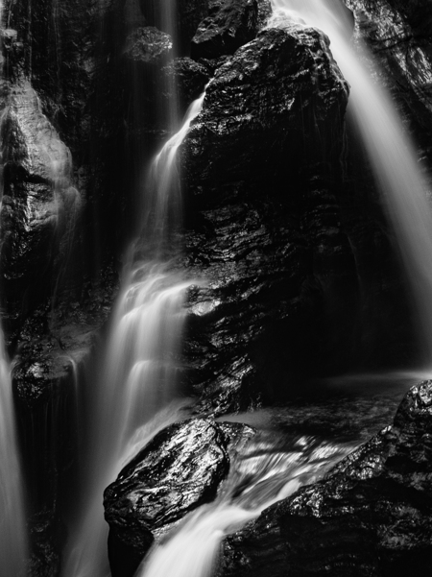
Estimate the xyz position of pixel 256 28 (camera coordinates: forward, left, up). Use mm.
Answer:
(8422, -610, 3820)

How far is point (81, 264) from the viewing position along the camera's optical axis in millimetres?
7514

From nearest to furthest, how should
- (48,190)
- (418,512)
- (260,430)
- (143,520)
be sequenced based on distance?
(418,512)
(143,520)
(260,430)
(48,190)

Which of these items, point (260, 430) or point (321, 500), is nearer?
point (321, 500)

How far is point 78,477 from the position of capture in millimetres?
6568

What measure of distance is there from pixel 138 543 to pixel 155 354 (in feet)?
7.28

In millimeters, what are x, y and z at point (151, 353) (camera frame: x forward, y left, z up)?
(6824, 744, -723)

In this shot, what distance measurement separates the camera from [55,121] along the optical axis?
7.84 m

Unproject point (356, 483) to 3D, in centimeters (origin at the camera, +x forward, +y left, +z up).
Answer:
(442, -95, -131)

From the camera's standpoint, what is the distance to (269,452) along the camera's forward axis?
5689mm

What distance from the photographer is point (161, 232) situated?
7.73m

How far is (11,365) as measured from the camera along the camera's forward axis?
6735 mm

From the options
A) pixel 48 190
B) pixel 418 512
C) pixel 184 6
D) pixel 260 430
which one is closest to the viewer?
pixel 418 512

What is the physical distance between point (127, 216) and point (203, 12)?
13.0ft

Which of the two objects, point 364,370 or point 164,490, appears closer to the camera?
point 164,490

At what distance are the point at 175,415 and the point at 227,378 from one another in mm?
688

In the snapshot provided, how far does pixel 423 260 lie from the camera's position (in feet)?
28.2

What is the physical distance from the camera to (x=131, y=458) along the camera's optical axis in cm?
633

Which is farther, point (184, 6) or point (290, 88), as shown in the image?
point (184, 6)

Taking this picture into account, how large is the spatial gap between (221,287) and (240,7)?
4298mm

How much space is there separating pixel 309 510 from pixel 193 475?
1.25 meters

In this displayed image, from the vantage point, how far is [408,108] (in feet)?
29.9

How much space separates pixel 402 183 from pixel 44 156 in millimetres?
5078
